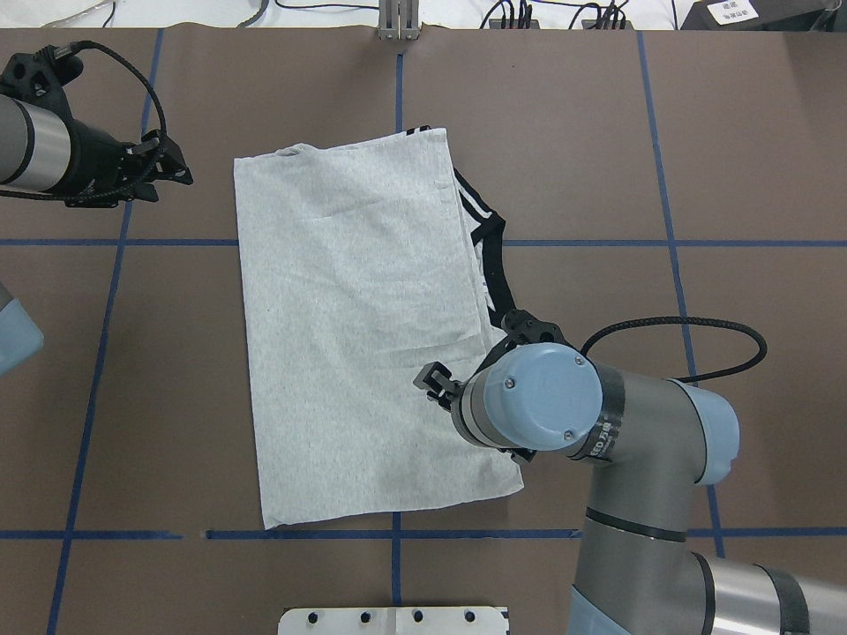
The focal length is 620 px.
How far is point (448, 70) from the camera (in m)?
1.02
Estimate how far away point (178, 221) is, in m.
0.90
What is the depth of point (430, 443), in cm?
78.6
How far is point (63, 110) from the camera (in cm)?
55.9
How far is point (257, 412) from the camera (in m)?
0.80
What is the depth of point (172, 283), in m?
0.87
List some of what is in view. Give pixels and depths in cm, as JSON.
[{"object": "aluminium frame post", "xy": [397, 19], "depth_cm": 99.3}]
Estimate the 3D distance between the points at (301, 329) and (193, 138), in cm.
37.0
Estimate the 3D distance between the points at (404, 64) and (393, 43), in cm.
4.3
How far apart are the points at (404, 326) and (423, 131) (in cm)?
30.7
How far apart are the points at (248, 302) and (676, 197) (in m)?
0.65
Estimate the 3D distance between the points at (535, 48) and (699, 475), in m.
0.80
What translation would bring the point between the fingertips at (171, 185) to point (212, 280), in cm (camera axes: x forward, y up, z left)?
13.2, -10.7, -0.6
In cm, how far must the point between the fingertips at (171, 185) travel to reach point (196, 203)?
18.2
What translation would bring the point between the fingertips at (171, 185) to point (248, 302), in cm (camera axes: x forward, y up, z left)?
11.0, -13.8, -6.3
